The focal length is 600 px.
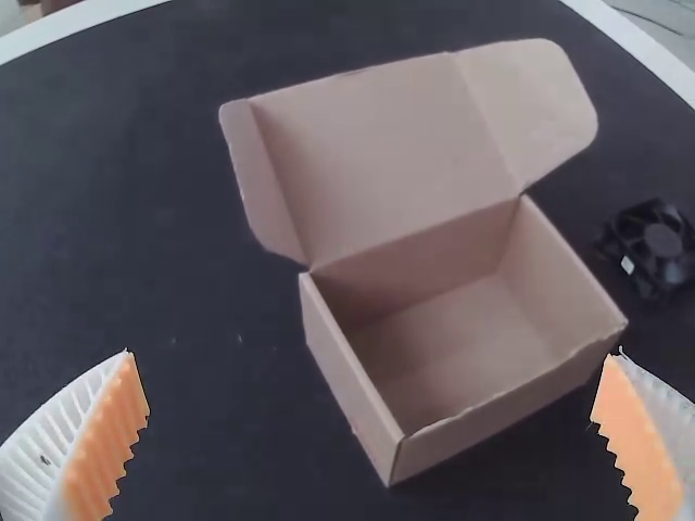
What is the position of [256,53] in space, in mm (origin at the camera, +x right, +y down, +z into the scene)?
(-146, -270, 687)

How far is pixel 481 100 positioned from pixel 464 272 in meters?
0.132

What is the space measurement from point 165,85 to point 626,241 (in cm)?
53.2

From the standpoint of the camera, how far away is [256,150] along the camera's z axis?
336 millimetres

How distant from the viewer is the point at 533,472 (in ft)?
1.260

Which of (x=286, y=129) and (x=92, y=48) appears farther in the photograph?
(x=92, y=48)

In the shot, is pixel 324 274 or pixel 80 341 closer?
pixel 324 274

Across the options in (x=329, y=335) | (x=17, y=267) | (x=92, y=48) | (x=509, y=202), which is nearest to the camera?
(x=329, y=335)

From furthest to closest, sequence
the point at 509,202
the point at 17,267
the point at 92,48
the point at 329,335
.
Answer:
the point at 92,48 > the point at 17,267 > the point at 509,202 > the point at 329,335

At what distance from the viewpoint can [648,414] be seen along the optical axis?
0.102m

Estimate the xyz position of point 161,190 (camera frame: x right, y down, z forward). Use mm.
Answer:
(-202, -77, 532)

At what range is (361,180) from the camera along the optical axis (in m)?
0.384

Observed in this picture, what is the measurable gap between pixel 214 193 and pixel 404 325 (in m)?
0.219

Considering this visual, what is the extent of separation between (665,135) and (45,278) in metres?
0.699

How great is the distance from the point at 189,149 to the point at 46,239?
0.176 m

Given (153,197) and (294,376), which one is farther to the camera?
(153,197)

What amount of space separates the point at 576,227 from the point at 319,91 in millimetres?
277

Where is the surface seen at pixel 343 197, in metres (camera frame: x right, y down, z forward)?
(-0.020, -0.047, 0.380)

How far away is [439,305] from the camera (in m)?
0.462

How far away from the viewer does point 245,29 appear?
2.378 feet

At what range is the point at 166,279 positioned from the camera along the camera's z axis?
0.469m

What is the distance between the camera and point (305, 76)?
65.5cm

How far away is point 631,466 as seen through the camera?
105mm
